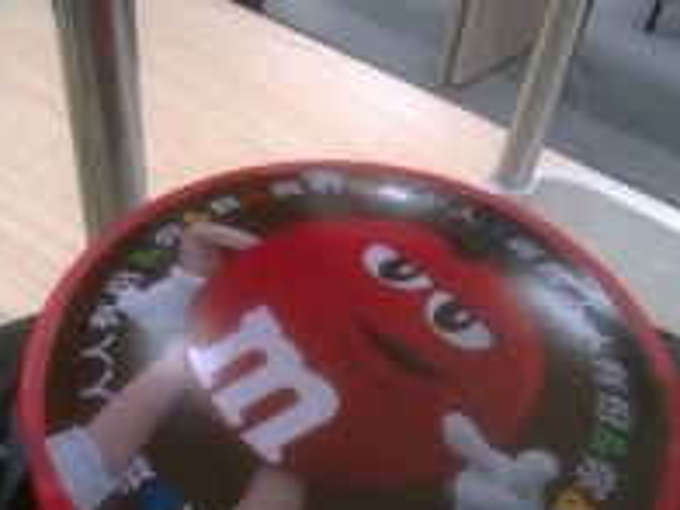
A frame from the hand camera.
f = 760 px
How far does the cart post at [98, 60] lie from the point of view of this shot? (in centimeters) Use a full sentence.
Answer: Measured from the camera, the cart post at [98, 60] is 11.2cm away.
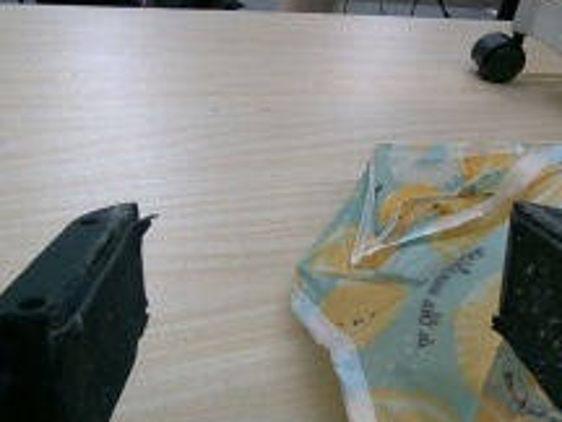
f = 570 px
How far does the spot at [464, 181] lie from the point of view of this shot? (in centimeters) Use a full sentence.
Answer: Measured from the camera, the spot at [464, 181] is 28.4cm away.
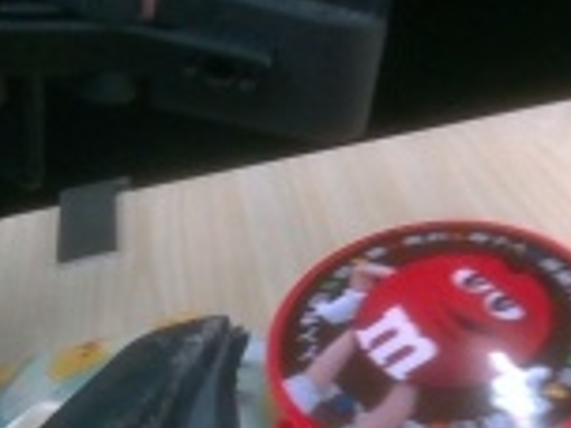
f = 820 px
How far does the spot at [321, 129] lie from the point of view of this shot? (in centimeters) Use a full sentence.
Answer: Measured from the camera, the spot at [321, 129] is 15.5cm away.
